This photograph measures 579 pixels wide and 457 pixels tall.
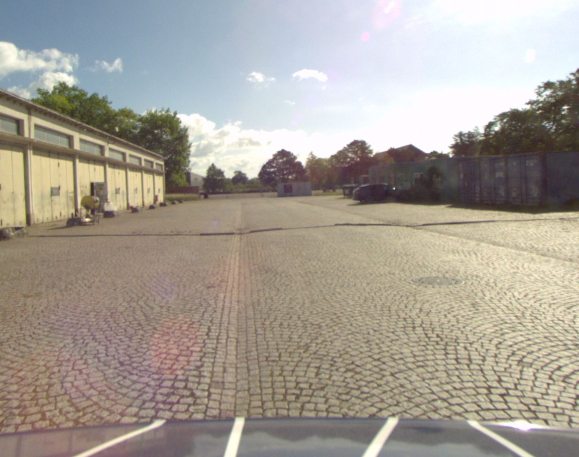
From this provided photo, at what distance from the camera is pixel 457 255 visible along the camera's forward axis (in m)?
10.2

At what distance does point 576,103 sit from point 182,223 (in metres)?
48.6

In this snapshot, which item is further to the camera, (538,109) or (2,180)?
(538,109)

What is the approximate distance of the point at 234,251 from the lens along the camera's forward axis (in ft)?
40.6

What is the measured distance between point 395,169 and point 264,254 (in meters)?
30.9

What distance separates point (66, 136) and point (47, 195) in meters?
4.45

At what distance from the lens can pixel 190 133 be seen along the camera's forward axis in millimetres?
59189

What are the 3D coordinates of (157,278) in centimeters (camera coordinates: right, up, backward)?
(-255, -93, -843)

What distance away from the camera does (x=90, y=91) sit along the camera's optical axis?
64.0m

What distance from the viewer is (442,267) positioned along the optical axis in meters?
8.84

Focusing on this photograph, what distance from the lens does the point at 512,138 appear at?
55.1m

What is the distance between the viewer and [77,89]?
2453 inches

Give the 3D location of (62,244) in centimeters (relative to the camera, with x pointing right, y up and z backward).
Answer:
(-711, -50, -1339)

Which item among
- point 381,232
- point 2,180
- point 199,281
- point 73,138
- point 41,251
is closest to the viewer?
point 199,281

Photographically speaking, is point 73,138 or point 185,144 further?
point 185,144

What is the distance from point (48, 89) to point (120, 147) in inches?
1450

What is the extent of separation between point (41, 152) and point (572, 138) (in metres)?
55.5

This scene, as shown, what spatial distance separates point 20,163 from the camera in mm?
18489

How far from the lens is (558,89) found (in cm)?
5522

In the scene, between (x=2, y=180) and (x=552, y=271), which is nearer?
(x=552, y=271)

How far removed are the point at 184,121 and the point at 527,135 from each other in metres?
43.7

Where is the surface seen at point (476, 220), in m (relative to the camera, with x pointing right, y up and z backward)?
(6.93, 0.37, -18.19)

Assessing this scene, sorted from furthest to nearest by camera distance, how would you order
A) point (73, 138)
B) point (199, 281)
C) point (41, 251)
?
point (73, 138), point (41, 251), point (199, 281)
